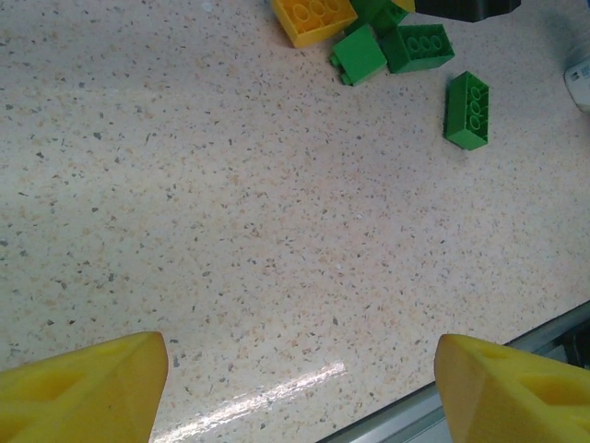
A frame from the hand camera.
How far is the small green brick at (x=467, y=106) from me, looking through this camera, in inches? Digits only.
12.6
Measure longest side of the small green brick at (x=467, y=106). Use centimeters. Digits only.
7.1
